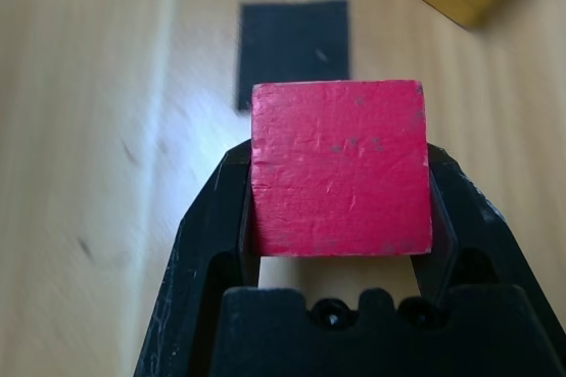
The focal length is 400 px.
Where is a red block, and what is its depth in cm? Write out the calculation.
Position in the image: (340, 185)
Edge pixels: (251, 170), (427, 167)
Size in pixels = √((427 - 251)² + (170 - 167)²) = 176 px
Physical size ≈ 4.2 cm
Depth = focal length · physical size / size in pixels = 400 · 4.2 / 176 = 9.5 cm
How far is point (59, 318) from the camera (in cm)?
14.8
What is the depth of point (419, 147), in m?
0.096
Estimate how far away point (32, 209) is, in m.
0.162
